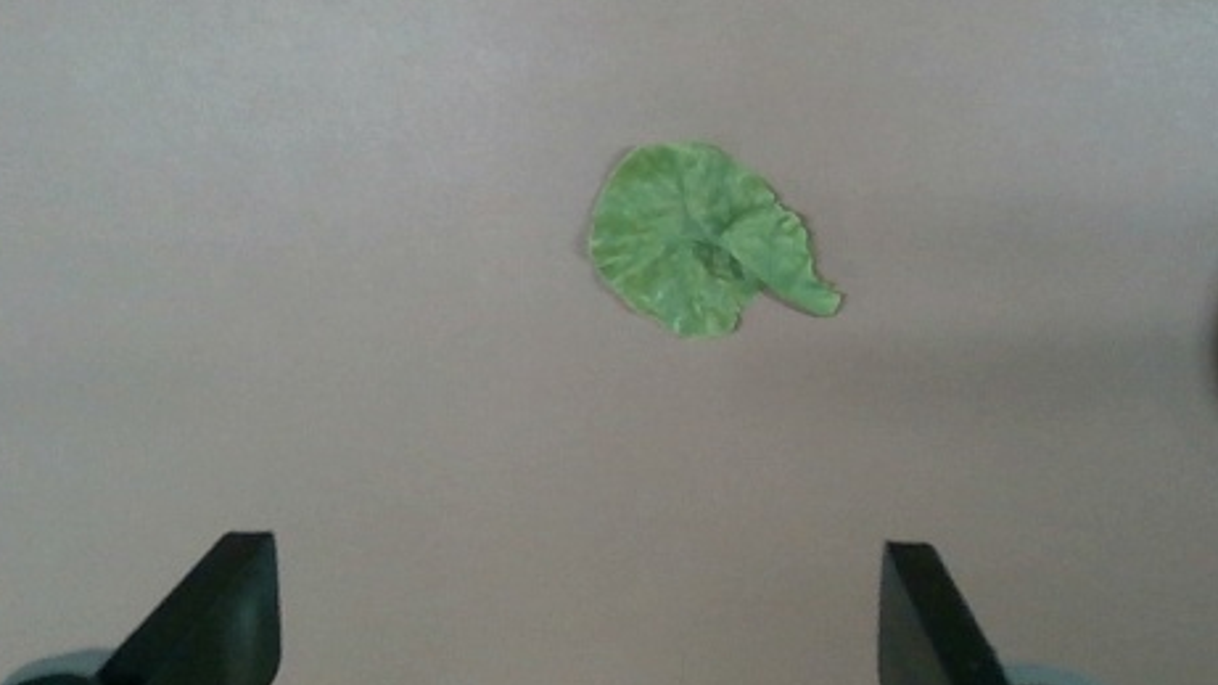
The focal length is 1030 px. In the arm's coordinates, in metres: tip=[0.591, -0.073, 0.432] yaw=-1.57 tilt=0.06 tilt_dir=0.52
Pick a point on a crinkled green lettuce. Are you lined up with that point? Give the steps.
Crinkled green lettuce: pixel (693, 234)
Going straight down, the gripper lands at: (652, 286)
Gap right in the picture ≈ 0.024 m
Gap up in the picture ≈ 0.030 m
Picture right, in the arm's axes = (cos(yaw), sin(yaw)) = (cos(-1.57), sin(-1.57)) = (0.001, -1.000)
Picture up, in the arm's axes = (-sin(yaw), cos(yaw)) = (1.000, 0.001)
Move = gap right * picture right + gap up * picture up = 0.024 * (0.001, -1.000) + 0.030 * (1.000, 0.001) = (0.030, -0.024) m
Goal = tip + move = (0.591, -0.073) + (0.030, -0.024) = (0.621, -0.097) m
Distance to move = sqrt(0.030^2 + (-0.024)^2) = 0.038 m
Lined up (within 0.02 m)? 0.038 >= 0.02, so no
